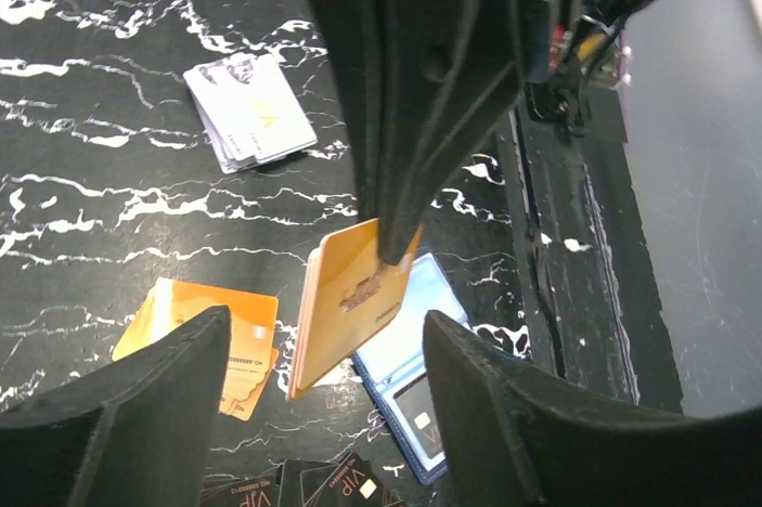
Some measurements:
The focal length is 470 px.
<question>A rope from the camera is just long enough to reach the orange credit card @ (x=353, y=286). Would it reach the dark card @ (x=414, y=398) too?</question>
<answer>no</answer>
<question>Counting everything to the gripper's right as seen by the camera, is the dark card @ (x=414, y=398) one of the things counted?</question>
<answer>yes</answer>
